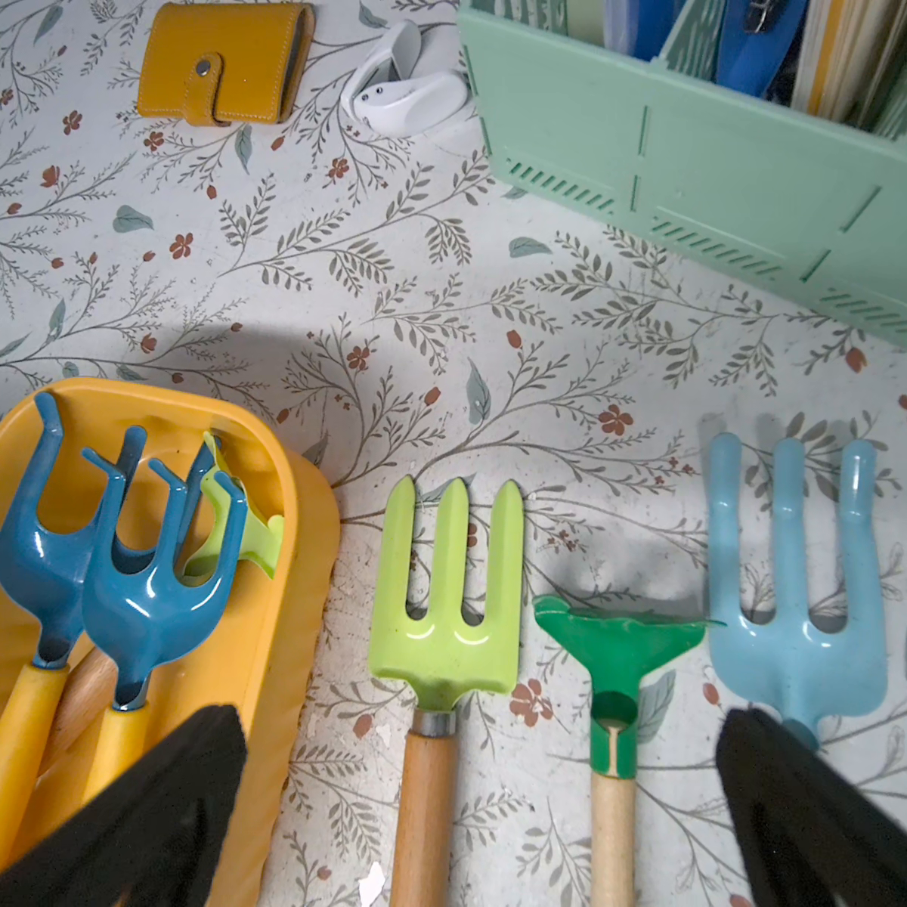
> How far in front of the end effector tip, along its axis, is the wooden handle at (429, 763)?
[A] 7 centimetres [B] 12 centimetres
[A] 7 centimetres
> How far does the TCP still need to travel forward to reach the level of the light blue fork at (797, 669)?
[A] 17 centimetres [B] 9 centimetres [C] 5 centimetres
[B] 9 centimetres
> How should I move, left or right, to get my gripper in line with the wooden handle at (429, 763)?
[A] left [B] right
[A] left
> What's the horizontal offset of the light blue fork at (797, 669) from the tool tip in this view?
[A] 13 centimetres left [B] 13 centimetres right
[B] 13 centimetres right
> in my own camera frame should I move up or down so I'm pointing straight at the wooden handle at (429, 763)
[A] down [B] up
[A] down
